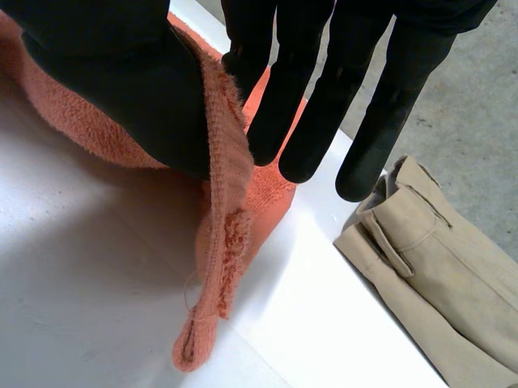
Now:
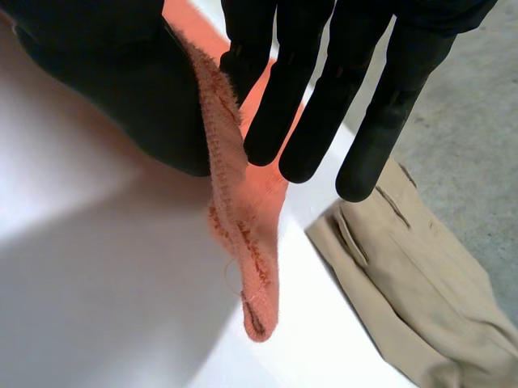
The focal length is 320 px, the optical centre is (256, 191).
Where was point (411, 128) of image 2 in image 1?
[414, 130]
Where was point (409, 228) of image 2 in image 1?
[451, 228]
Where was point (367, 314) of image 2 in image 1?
[421, 334]
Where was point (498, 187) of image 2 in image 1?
[512, 181]
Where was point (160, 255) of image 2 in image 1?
[179, 287]
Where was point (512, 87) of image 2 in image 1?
[513, 78]
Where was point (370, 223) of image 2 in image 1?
[411, 226]
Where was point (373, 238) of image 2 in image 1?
[417, 243]
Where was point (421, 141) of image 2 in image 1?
[425, 142]
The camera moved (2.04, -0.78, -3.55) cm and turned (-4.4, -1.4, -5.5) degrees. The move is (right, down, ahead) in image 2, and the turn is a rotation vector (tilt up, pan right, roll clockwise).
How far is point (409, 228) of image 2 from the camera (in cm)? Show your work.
In image 1: (451, 228)
Lens distortion: small
With the camera's turn undone = (451, 228) rotated by (4.4, 1.4, 5.5) degrees = (457, 223)
Disparity in x = 457 - 409 = 48 px
Pixels from centre = 457 - 256 = 201 px
Depth = (focal length * move right - pixels from centre * move ahead) / disparity = (320 * 2.04 - 201 * (-3.55)) / 48 = (652.8 - (-713.55)) / 48 = 1366.35 / 48 = 28.5 cm
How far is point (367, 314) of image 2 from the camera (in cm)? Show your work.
In image 1: (421, 334)
Lens distortion: small
With the camera's turn undone = (421, 334) rotated by (4.4, 1.4, 5.5) degrees = (412, 322)
Disparity in x = 412 - 367 = 45 px
Pixels from centre = 412 - 256 = 156 px
Depth = (focal length * move right - pixels from centre * move ahead) / disparity = (320 * 2.04 - 156 * (-3.55)) / 45 = (652.8 - (-553.8)) / 45 = 1206.6 / 45 = 26.8 cm
